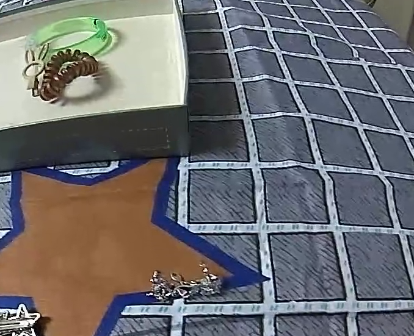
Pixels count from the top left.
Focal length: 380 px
Operator: Please report the distance between the lens and the small silver clip at (x=184, y=286). Reply in plain English.
Robot: The depth of the small silver clip at (x=184, y=286) is 15.9 cm.
Operator: distance camera the surface at (x=75, y=133)
Reply in plain English.
Robot: The picture puts the surface at (x=75, y=133) at a depth of 19.6 cm.
Operator: Depth ordering question: the grey tray at (x=14, y=161) in front of the surface at (x=194, y=12) relative to the camera?
Robot: yes
Operator: Seen from the camera, which is farther off, the surface at (x=360, y=103) or the surface at (x=194, y=251)? Reply in plain English.
Robot: Comparing the surface at (x=360, y=103) with the surface at (x=194, y=251), the object at greater depth is the surface at (x=360, y=103).
Operator: depth check: the surface at (x=58, y=42) vs the surface at (x=383, y=156), which is farther
Reply in plain English.
Robot: In terms of distance to the camera, between the surface at (x=58, y=42) and the surface at (x=383, y=156) the larger belongs to the surface at (x=58, y=42).
Operator: Please report the distance between the lens and the surface at (x=207, y=50). Reply in plain English.
Robot: In camera coordinates, the surface at (x=207, y=50) has a depth of 30.5 cm.
